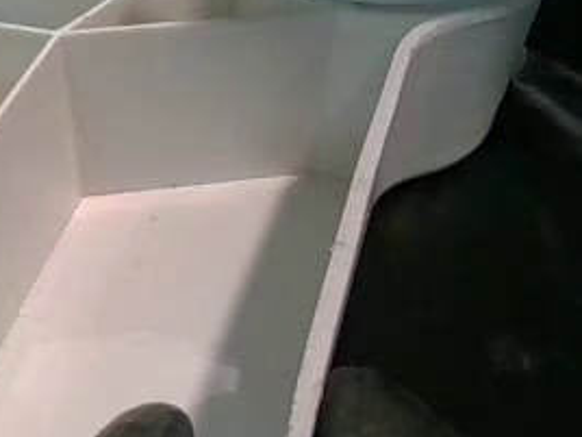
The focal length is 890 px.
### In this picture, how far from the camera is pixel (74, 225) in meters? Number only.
0.160

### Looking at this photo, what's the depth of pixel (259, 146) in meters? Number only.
0.165

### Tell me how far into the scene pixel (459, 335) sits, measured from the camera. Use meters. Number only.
0.149

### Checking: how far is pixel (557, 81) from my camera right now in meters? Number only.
0.198

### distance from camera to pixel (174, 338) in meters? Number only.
0.140

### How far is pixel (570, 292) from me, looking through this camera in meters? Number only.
0.153

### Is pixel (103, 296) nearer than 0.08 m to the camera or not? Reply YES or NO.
NO.

